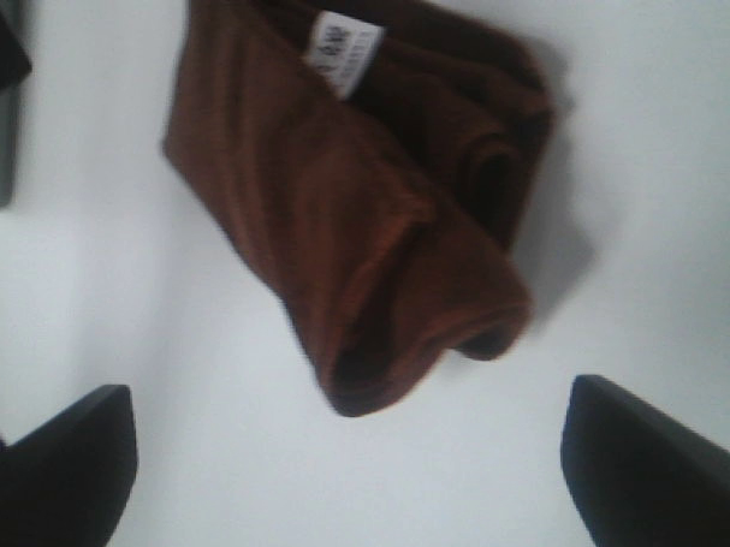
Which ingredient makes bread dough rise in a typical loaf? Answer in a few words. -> Yeast
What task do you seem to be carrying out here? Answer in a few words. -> Probably picking up or folding cloth
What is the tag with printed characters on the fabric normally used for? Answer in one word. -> Labelling
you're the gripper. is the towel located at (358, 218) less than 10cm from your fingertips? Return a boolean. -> true
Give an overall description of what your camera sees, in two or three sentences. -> A crumpled dark reddish-brown cloth with a white printed tag lies on a pale, plain surface. Dark, blurry shapes that look like gripper fingers reach in at the lower left and lower right. Part of a dark grey object shows at the upper left edge.
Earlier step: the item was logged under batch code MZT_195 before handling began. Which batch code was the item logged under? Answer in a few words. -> MZT_195
